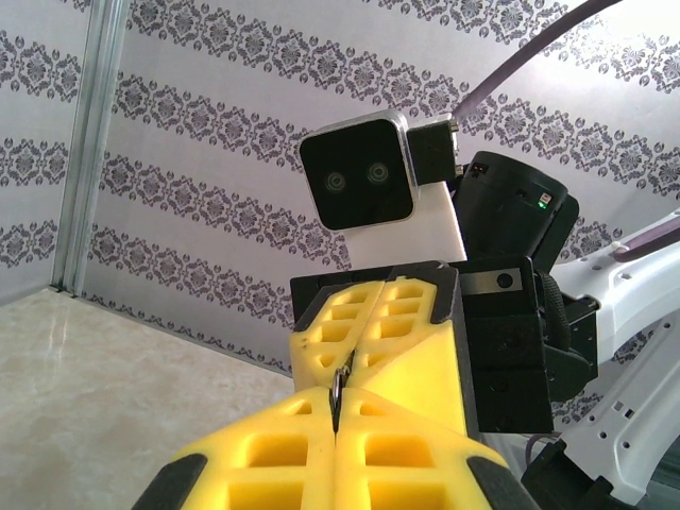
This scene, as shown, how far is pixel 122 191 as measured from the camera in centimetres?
72.9

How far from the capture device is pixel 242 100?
66.8cm

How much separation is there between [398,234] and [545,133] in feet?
1.815

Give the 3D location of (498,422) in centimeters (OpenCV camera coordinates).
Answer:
(6.3, 6.2, 15.8)

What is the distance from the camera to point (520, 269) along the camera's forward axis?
0.165m

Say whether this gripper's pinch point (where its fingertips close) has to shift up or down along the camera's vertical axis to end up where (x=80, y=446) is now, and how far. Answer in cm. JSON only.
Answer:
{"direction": "down", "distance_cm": 15.7}

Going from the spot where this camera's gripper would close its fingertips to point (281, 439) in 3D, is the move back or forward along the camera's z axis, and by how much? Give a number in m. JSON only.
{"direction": "back", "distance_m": 0.022}

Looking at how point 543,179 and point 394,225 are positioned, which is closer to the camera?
point 394,225

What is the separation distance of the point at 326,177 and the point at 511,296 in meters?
0.089

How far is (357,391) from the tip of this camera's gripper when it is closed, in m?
0.009

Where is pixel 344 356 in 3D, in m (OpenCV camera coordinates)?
(0.003, 0.026, 0.112)

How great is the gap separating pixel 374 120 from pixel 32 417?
1.595 feet

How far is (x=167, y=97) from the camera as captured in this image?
683mm

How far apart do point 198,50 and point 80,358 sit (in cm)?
49.2

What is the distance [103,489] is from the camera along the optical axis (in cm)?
38.4

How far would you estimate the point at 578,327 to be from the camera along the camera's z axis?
0.849 ft

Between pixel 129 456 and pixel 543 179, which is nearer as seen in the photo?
pixel 543 179

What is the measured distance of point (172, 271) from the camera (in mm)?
749

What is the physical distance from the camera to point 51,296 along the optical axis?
668 millimetres

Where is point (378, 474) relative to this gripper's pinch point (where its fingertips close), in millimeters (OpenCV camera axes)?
(6, -3, -34)

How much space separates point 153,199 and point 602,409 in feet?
2.304

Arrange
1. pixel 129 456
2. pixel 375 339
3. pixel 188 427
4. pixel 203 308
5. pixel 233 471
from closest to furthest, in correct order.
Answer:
pixel 233 471, pixel 375 339, pixel 129 456, pixel 188 427, pixel 203 308

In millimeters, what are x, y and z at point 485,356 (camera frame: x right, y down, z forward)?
(59, 38, 163)

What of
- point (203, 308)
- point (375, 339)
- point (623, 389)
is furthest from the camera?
point (203, 308)

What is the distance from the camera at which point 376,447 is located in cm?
7.3

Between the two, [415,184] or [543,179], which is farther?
[543,179]

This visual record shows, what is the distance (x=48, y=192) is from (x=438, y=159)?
0.724 m
